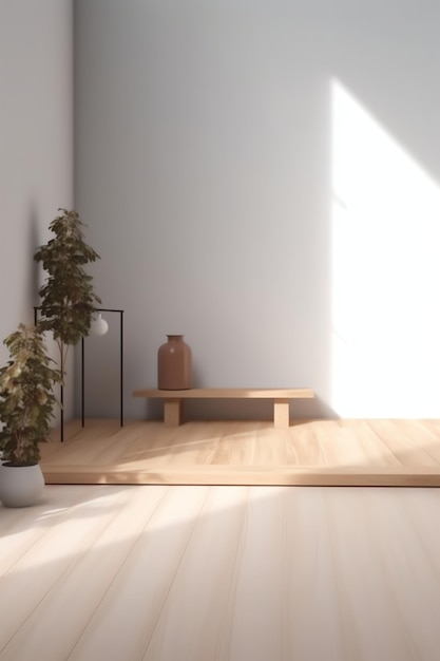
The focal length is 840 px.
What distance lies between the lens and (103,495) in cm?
352

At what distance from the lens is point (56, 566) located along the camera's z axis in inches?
101

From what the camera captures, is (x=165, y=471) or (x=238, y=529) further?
(x=165, y=471)

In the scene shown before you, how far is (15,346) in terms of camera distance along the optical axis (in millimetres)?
3500

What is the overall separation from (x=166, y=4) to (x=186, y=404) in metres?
2.71

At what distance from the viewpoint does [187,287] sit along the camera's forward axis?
571cm

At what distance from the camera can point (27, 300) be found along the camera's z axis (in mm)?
4645

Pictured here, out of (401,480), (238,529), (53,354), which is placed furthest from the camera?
(53,354)

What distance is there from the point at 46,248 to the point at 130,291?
113 centimetres

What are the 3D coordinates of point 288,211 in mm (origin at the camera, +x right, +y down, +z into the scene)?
(462, -800, 5695)

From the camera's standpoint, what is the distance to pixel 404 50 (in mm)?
5641

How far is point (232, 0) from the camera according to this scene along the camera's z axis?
570cm

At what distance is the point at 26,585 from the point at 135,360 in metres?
3.41

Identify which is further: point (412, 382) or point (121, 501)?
point (412, 382)

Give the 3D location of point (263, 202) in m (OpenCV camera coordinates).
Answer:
(0.29, -0.86, 5.70)

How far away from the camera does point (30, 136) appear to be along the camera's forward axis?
4.65 meters

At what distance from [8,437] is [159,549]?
102 cm

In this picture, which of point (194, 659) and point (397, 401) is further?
point (397, 401)

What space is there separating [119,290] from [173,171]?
886 mm

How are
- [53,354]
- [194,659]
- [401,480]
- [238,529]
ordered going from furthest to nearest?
[53,354] > [401,480] > [238,529] > [194,659]

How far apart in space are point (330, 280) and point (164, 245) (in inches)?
45.3

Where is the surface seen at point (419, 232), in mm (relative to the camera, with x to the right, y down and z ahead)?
(1340, -656, 5676)

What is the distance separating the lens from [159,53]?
5715mm
